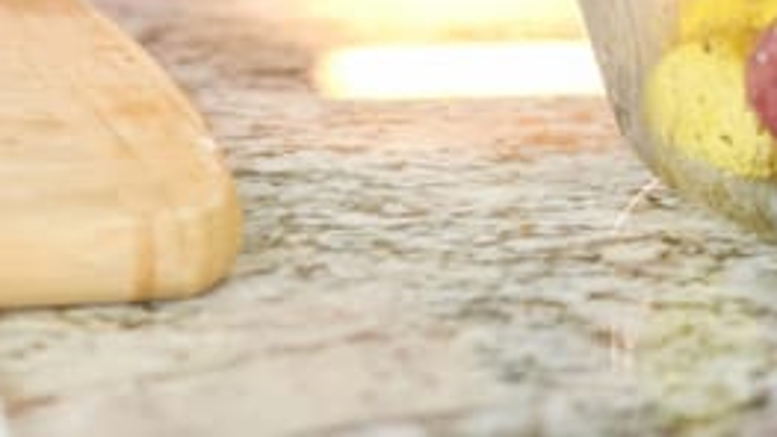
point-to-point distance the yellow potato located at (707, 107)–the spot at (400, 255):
3.0 inches
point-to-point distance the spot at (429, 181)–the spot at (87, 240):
4.1 inches
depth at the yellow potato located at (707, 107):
30.8 inches
